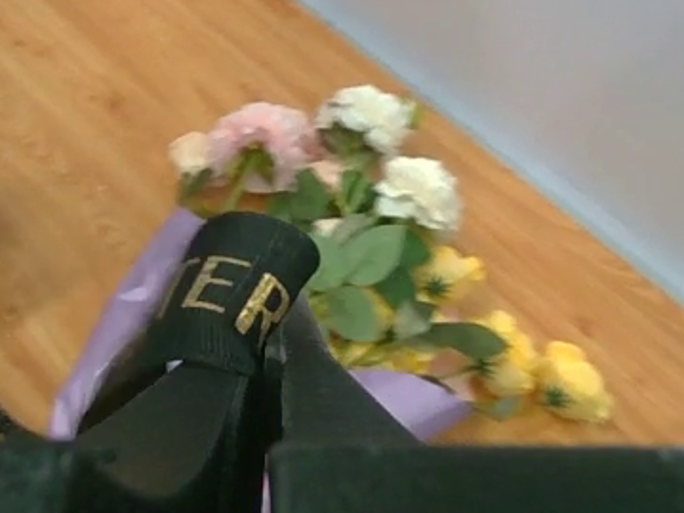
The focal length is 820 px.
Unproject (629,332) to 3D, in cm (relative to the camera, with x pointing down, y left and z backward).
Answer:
(6.0, -23.1, -67.6)

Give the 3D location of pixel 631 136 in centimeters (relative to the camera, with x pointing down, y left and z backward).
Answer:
(-10.0, -23.9, -68.2)

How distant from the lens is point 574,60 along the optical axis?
679 millimetres

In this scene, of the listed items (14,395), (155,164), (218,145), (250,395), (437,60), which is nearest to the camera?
(250,395)

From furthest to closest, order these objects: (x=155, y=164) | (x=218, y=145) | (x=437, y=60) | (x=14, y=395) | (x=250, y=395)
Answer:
(x=437, y=60) → (x=155, y=164) → (x=218, y=145) → (x=14, y=395) → (x=250, y=395)

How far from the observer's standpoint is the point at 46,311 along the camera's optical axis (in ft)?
1.907

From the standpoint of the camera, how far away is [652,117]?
0.659 meters

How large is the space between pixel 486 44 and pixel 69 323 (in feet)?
1.403

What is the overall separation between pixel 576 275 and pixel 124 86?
426 mm

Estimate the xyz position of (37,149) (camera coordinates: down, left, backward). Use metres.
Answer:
(-0.088, 0.252, -0.660)

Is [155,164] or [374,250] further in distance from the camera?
[155,164]

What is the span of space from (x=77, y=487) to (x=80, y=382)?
0.475m

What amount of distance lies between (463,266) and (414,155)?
167 millimetres

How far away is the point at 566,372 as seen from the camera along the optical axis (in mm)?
588

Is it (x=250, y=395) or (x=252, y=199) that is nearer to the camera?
(x=250, y=395)

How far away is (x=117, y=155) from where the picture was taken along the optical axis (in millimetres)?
674

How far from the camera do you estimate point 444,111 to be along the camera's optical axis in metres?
0.786

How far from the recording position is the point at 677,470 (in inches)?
1.36

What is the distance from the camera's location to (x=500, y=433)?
1.963 feet

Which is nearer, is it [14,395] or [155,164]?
[14,395]

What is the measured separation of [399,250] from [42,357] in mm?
255

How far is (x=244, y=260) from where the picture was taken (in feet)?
0.386

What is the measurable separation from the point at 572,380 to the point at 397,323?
5.16 inches
